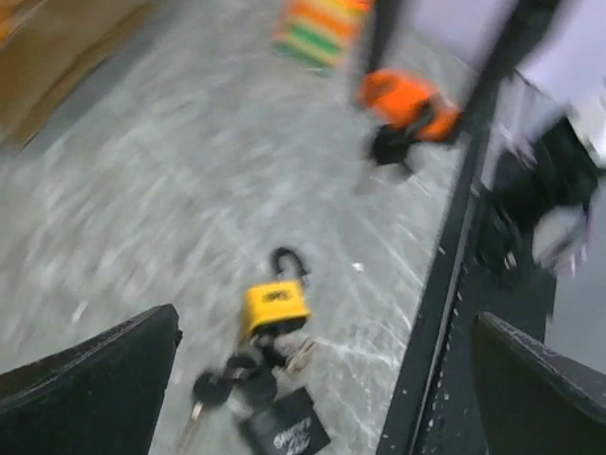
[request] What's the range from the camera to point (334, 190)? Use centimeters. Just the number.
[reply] 53.5
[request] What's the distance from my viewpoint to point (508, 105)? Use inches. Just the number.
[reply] 29.2
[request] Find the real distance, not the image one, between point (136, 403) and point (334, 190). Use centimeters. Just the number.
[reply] 42.8
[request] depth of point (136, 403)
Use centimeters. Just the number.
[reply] 12.1
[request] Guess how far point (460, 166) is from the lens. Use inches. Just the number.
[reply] 25.0
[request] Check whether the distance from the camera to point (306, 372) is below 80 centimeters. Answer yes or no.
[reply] Yes
